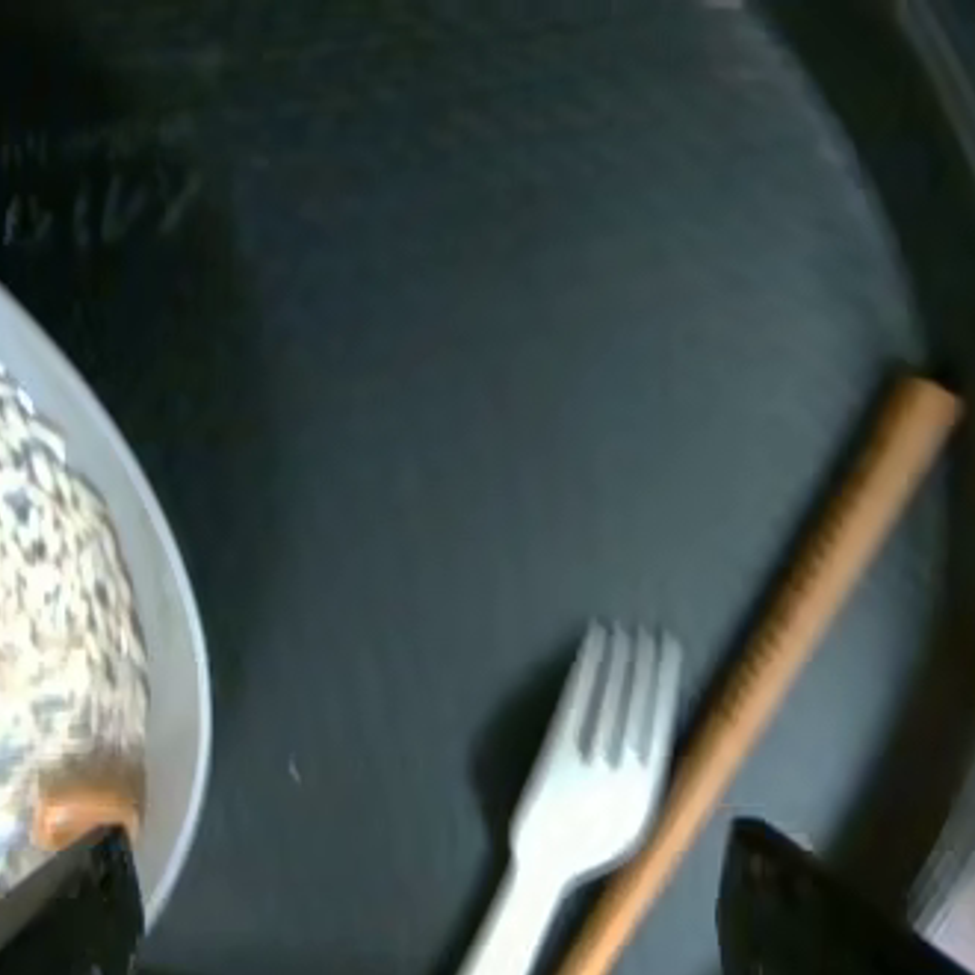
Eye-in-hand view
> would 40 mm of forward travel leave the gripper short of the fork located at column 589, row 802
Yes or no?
Yes.
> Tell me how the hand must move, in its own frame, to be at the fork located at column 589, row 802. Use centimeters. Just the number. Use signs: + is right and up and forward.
(+3.0, -5.4, +7.1)
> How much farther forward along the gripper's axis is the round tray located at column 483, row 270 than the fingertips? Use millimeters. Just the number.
76
